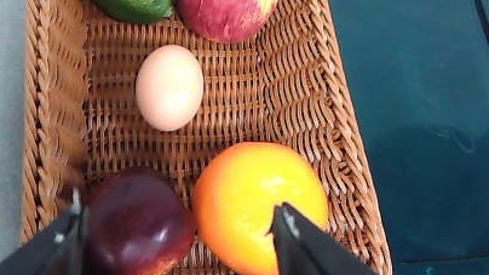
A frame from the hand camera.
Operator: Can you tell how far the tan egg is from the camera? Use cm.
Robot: 34.4 cm
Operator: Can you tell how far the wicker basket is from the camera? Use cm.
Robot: 39.1 cm
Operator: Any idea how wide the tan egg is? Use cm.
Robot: 4.2 cm
